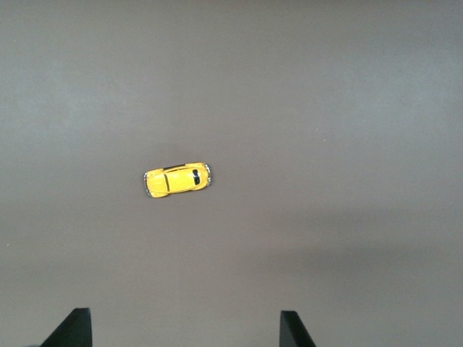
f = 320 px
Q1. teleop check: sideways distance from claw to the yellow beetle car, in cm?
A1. left by 3.9 cm

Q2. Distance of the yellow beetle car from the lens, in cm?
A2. 52.8 cm

